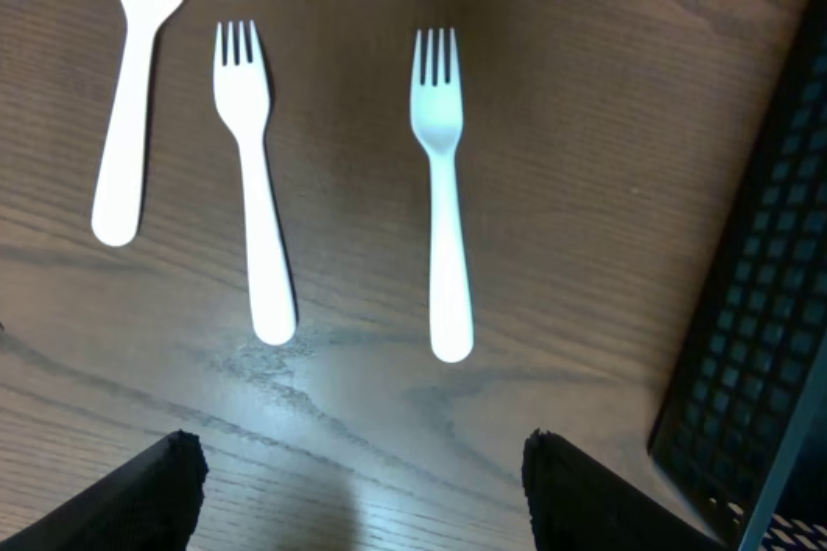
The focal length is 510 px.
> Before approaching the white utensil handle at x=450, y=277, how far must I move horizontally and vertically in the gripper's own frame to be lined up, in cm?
4.7 centimeters to the right, 4.0 centimeters down
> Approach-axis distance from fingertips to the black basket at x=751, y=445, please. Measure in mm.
About 84 millimeters
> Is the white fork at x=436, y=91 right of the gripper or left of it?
Right
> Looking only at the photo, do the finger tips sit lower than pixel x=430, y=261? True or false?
True
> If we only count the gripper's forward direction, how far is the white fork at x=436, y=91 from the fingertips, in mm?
About 188 millimeters
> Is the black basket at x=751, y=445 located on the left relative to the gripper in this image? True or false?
False
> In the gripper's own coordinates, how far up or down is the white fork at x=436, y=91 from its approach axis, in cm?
4.7 centimeters up
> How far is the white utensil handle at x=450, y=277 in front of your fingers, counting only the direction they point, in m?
About 0.163 meters
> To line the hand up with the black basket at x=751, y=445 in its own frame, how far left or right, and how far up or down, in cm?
16.1 centimeters to the right, 7.9 centimeters down
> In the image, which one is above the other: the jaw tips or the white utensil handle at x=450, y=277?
The white utensil handle at x=450, y=277
